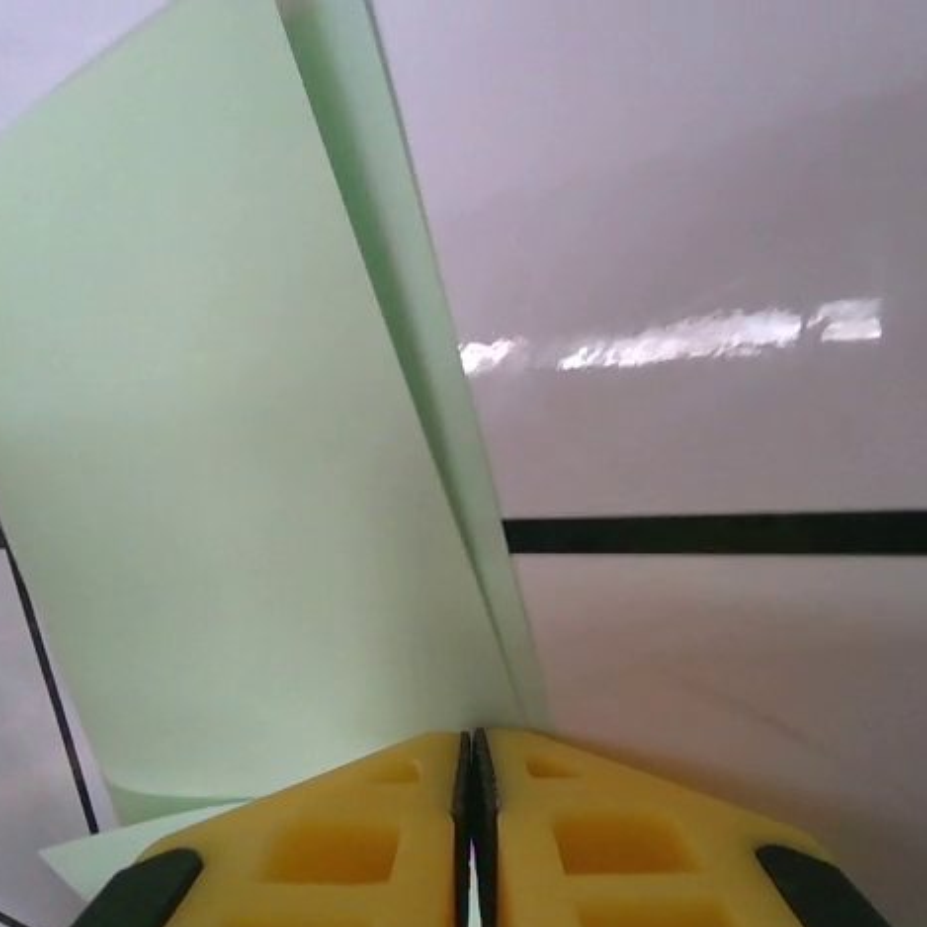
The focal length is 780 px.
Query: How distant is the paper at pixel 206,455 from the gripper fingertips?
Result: Close to 55 mm.
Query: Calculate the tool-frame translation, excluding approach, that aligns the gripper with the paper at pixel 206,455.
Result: Shift 37 mm left and 28 mm up.
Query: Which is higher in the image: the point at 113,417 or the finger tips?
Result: The point at 113,417 is higher in the image.
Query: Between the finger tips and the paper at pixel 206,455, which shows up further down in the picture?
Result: The finger tips are further down in the picture.
